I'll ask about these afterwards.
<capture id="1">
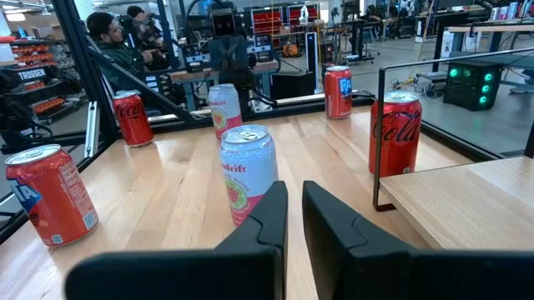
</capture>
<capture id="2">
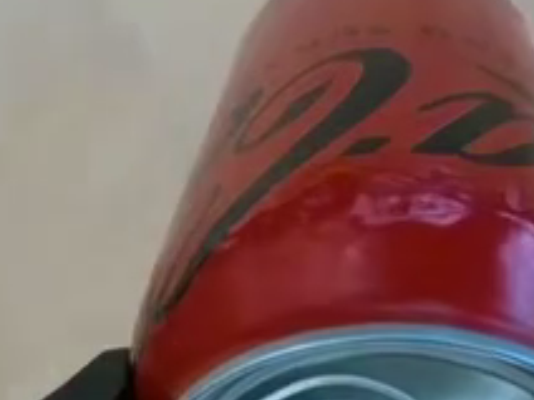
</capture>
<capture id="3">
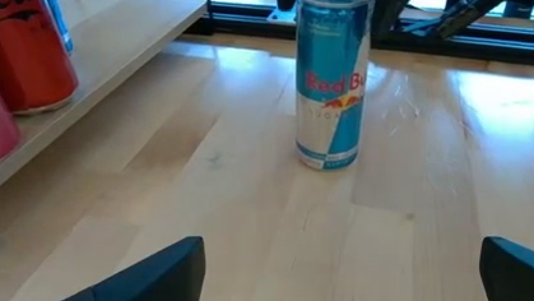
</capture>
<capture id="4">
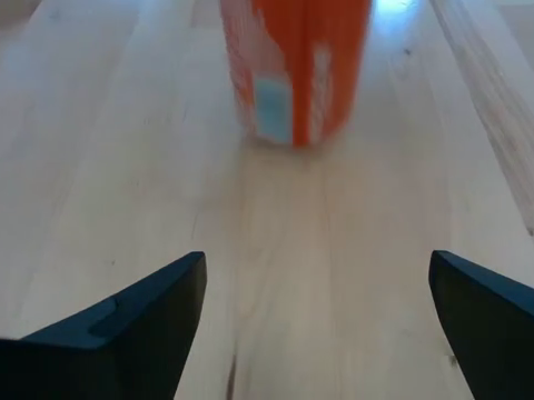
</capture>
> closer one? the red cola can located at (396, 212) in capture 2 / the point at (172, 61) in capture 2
the red cola can located at (396, 212) in capture 2
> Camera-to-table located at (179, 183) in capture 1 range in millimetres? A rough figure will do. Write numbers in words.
four hundred sixty-two millimetres
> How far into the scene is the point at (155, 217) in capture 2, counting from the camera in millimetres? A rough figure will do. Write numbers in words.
two hundred seventy-one millimetres
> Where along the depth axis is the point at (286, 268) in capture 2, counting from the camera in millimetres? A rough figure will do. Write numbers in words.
seventy-eight millimetres
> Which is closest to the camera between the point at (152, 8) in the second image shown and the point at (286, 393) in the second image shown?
the point at (286, 393) in the second image shown
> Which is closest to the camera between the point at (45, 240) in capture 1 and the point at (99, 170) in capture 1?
the point at (45, 240) in capture 1
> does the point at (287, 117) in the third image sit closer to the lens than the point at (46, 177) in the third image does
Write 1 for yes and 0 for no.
0
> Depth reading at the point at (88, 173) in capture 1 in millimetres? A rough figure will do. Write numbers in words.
five hundred forty-one millimetres
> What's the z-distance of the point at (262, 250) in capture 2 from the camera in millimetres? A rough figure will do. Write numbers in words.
eighty millimetres
